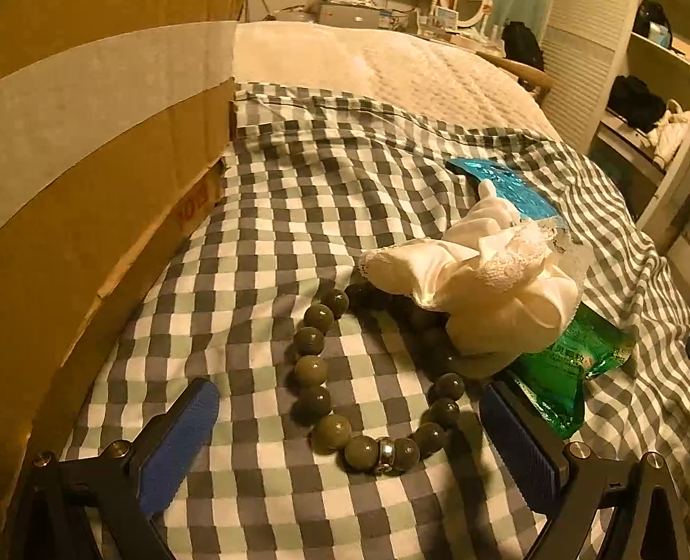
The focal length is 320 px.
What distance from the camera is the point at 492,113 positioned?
0.28m

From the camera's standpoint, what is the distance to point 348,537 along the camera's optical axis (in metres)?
0.08

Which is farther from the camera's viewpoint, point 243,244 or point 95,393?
point 243,244

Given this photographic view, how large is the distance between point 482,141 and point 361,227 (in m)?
0.18

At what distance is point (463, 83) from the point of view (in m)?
0.30

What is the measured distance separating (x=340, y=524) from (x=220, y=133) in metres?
0.17

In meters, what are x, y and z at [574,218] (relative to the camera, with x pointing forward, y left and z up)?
(0.217, -0.197, 0.055)

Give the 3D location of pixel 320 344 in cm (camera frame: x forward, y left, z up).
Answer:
(11.7, 0.9, -2.4)

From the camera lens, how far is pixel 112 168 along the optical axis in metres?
0.07

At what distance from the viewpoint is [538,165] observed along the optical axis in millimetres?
246

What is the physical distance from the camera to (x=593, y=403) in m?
0.12

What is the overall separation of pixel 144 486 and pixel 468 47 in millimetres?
2251

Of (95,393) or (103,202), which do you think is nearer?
(103,202)

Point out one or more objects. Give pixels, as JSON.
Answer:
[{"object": "bead bracelet", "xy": [324, 404]}, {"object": "cardboard box", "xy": [78, 171]}]

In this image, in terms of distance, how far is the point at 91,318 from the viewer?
0.08 meters

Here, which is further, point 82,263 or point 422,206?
point 422,206

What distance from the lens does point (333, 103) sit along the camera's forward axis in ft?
0.73

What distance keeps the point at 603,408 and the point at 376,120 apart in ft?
0.81
